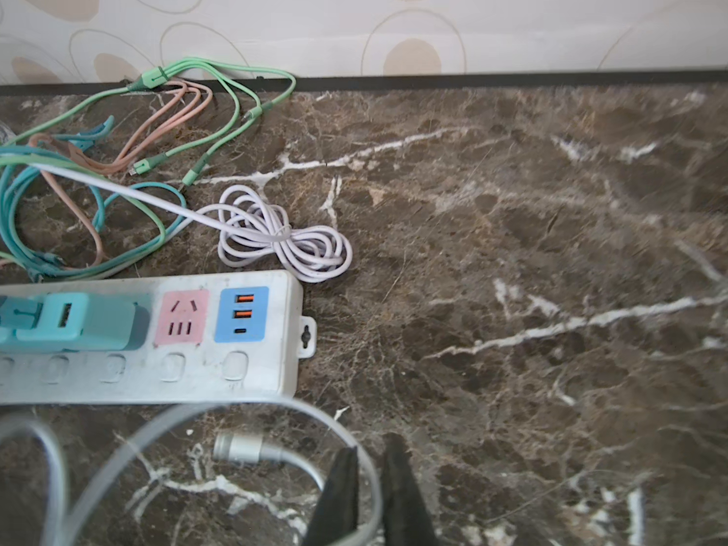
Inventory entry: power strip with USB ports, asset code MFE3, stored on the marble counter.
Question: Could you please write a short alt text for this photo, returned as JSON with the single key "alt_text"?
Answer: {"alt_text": "A white power strip and several colourful cables on a dark marbled surface, with the dark tips of a gripper at the bottom edge."}

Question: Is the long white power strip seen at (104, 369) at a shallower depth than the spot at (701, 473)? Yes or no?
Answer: No.

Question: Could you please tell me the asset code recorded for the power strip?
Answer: The asset code recorded for the power strip is MFE3.

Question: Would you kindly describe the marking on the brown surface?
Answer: It has a marble-like pattern with irregular white veins running across it.

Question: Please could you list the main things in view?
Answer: In view are a power strip with a teal adapter plugged in, green, pink, teal, lilac and white cables, a brown marbled surface, a patterned pale wall and dark gripper tips.

